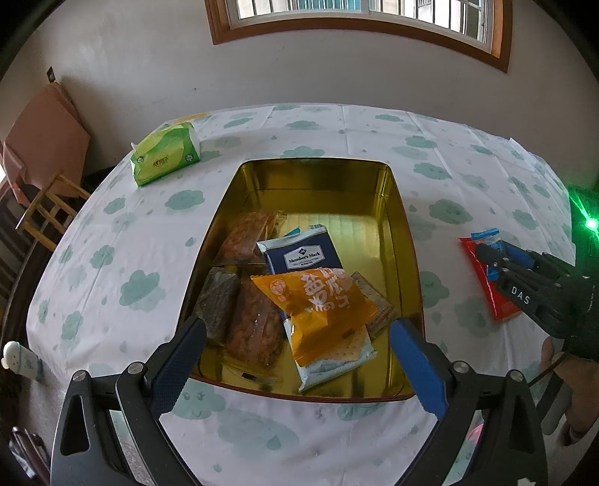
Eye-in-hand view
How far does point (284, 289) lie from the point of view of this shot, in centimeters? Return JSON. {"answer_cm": 13.4}
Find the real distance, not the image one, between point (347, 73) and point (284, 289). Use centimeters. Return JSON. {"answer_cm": 118.1}
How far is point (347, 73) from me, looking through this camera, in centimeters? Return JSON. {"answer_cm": 85.6}
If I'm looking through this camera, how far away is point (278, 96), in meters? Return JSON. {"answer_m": 1.015}
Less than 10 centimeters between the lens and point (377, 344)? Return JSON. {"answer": false}
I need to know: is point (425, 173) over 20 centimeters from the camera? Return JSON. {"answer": true}
